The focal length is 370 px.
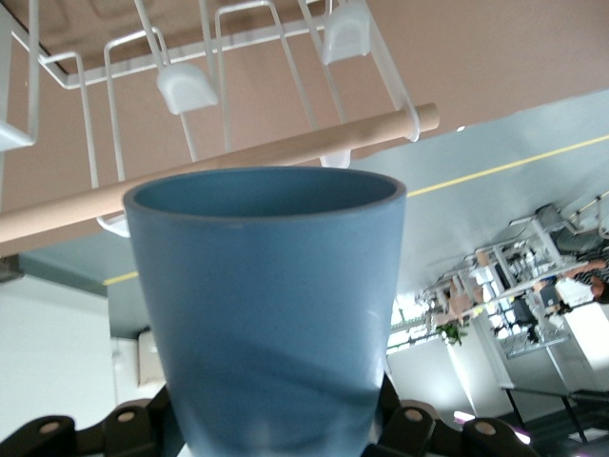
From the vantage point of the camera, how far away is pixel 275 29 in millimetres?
311

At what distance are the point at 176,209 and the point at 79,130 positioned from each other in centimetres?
30.3

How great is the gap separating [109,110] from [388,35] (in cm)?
27.6

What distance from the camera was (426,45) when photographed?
0.387 m

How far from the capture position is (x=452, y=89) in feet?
1.522

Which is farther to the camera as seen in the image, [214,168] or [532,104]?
[532,104]

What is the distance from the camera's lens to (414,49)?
0.386m

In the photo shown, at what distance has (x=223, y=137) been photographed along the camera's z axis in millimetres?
419

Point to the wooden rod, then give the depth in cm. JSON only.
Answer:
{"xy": [218, 160], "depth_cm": 18.1}

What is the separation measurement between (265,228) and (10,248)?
58.0 cm

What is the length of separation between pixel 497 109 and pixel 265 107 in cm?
35.1

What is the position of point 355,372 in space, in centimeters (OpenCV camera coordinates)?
(1.4, 4.1, 10.8)

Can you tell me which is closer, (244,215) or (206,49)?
(244,215)

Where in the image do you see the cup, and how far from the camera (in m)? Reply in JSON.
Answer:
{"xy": [266, 315], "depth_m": 0.092}

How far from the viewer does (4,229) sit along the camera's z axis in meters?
0.175

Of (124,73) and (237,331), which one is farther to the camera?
(124,73)

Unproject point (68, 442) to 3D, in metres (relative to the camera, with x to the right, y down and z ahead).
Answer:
(-0.067, 0.059, 0.102)

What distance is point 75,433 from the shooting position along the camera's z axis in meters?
0.107

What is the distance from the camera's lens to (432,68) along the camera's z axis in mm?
420
